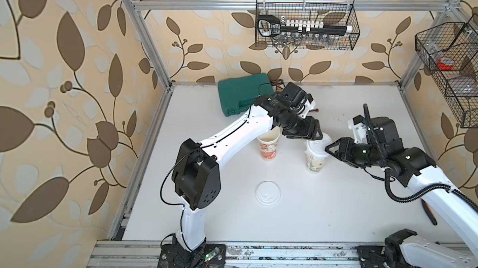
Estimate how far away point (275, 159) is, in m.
0.980
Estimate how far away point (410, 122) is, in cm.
109.7
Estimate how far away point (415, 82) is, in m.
1.206
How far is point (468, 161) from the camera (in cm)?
87.4
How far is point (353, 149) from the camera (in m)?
0.687
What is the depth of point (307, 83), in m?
1.274
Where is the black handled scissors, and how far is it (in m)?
(268, 25), 0.862 m
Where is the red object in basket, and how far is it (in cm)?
(446, 63), 82.7 cm
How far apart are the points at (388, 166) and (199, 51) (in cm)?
91.0
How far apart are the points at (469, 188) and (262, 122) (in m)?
0.811
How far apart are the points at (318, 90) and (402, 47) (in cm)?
41.3
